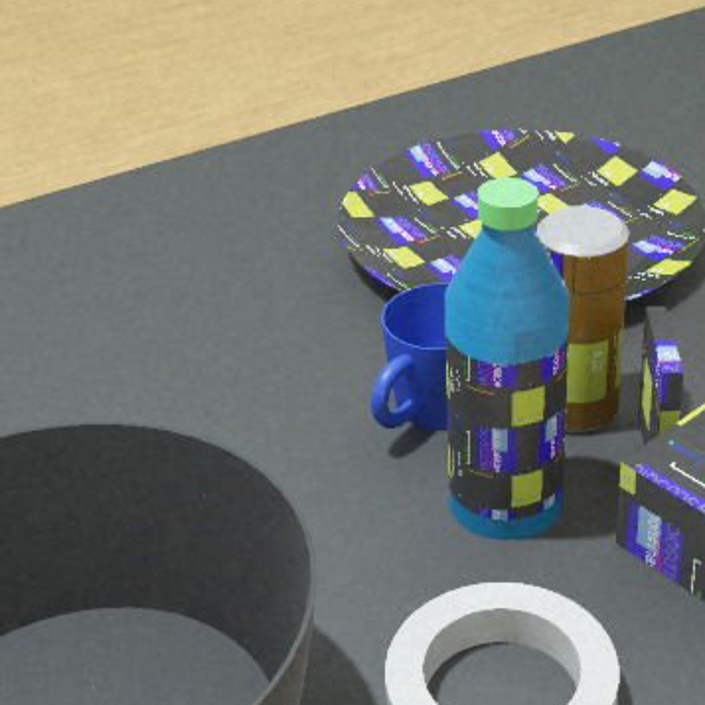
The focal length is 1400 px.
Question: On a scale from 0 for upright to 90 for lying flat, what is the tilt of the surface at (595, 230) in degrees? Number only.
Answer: 90

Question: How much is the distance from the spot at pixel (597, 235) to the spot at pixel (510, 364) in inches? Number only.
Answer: 4.6

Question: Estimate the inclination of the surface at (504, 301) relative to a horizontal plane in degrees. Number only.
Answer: 64

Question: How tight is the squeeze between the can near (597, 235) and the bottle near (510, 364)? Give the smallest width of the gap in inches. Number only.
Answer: 1.4

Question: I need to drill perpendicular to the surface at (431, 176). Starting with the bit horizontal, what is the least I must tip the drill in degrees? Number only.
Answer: 70

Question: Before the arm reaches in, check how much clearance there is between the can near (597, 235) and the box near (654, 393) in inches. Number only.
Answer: 0.5

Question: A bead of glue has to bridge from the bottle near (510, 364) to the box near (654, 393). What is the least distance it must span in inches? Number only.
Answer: 2.1

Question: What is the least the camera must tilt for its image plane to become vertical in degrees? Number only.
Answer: 36

